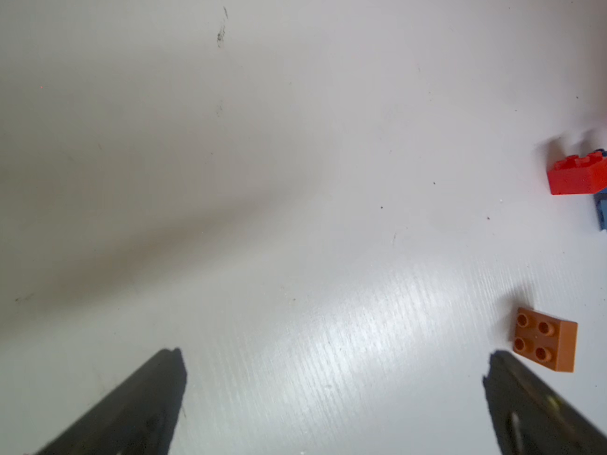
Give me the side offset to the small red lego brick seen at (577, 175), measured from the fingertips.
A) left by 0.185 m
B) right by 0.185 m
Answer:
B) right by 0.185 m
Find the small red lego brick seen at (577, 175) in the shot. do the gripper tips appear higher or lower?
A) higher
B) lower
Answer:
B) lower
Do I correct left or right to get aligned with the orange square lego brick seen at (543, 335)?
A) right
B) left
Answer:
A) right
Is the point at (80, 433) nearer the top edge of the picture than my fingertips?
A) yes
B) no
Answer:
B) no
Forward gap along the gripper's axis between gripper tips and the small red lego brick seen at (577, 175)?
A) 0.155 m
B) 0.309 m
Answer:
A) 0.155 m
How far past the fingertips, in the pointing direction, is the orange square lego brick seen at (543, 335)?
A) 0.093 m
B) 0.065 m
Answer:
A) 0.093 m
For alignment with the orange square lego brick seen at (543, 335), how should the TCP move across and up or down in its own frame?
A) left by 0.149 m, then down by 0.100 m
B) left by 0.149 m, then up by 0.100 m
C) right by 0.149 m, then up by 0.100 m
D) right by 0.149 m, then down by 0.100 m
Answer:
D) right by 0.149 m, then down by 0.100 m
